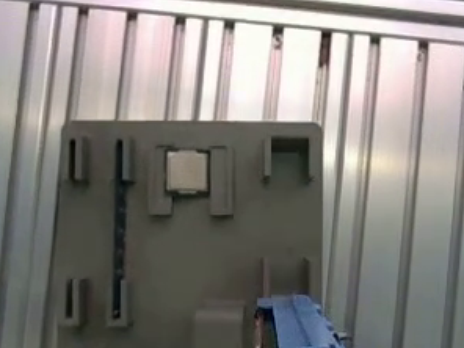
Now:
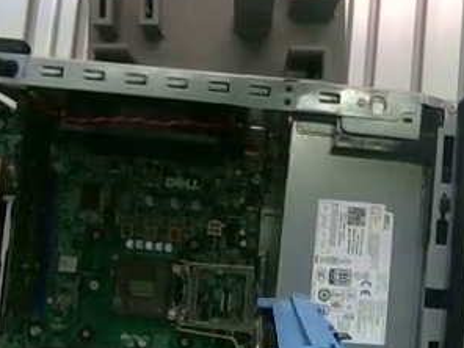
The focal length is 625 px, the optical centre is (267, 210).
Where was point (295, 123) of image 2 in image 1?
out of view
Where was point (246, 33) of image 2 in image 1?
hidden
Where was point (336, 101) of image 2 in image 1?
out of view
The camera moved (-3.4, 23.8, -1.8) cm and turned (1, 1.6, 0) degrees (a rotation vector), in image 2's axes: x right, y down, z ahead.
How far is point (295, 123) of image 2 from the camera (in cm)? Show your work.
Match in image 1: out of view, so can't triangulate
Depth by eye: about 34.8 cm
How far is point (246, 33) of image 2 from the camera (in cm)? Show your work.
Match in image 1: hidden, so can't triangulate
Depth by eye: about 50.3 cm
